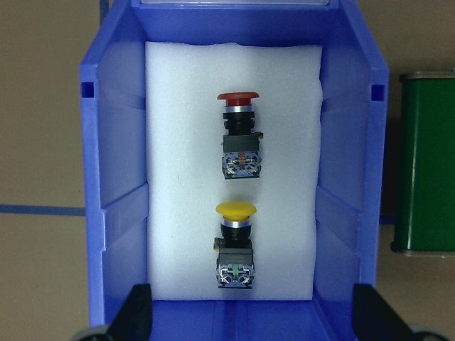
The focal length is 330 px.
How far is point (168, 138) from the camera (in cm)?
32.5
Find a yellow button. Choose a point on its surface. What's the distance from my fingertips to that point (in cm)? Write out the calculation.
Where the fingertips would meet: at (254, 290), depth ≈ 16.0 cm
Yellow button: at (234, 211), depth ≈ 30.7 cm
Forward = object depth - fingertip depth = 30.7 - 16.0 = 14.7 cm
Right of the fingertips ≈ -0.7 cm
Down from the fingertips ≈ -2.1 cm
Total distance = √(forward² + right² + down²) = √(14.7² + (-0.7)² + (-2.1)²) = 14.9 cm
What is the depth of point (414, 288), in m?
0.374
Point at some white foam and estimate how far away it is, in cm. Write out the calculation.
Pixel: (187, 74)
Opposite edges: (233, 44), (233, 298)
Size in pixels = 298 - 44 = 254 px
Physical size ≈ 25.4 cm
Depth = focal length × physical size / size in pixels = 330 × 25.4 / 254 = 33.0 cm
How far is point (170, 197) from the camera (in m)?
0.332
